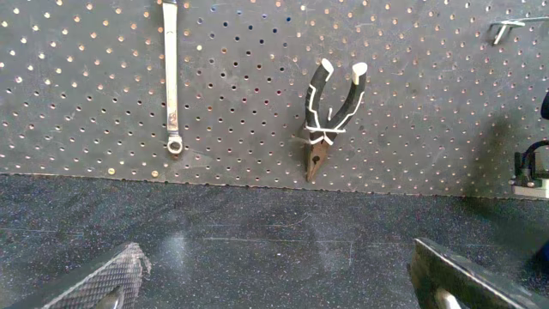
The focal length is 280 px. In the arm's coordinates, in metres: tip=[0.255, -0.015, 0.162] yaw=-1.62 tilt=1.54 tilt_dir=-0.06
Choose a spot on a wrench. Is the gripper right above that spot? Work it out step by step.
Wrench: at (171, 73)
Going straight down, the gripper lands: below the picture
Offset right in the picture ≈ -0.117 m
Offset up in the picture ≈ 0.226 m
Picture right, in the arm's axes = (cos(yaw), sin(yaw)) = (cos(-1.62), sin(-1.62)) = (-0.049, -0.999)
Picture up, in the arm's axes = (-sin(yaw), cos(yaw)) = (0.999, -0.049)
Move = offset right * picture right + offset up * picture up = -0.117 * (-0.049, -0.999) + 0.226 * (0.999, -0.049) = (0.232, 0.106) m
Target = tip + move = (0.255, -0.015) + (0.232, 0.106) = (0.487, 0.091) m
Distance to move = sqrt(0.232^2 + 0.106^2) = 0.255 m
Lined up (within 0.02 m)? 0.255 >= 0.02, so no
